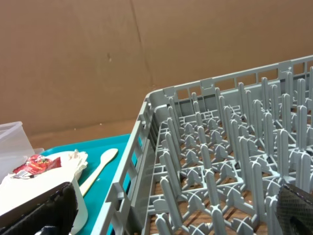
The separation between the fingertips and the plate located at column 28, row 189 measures 428 millimeters.
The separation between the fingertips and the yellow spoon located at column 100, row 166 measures 397 millimeters.
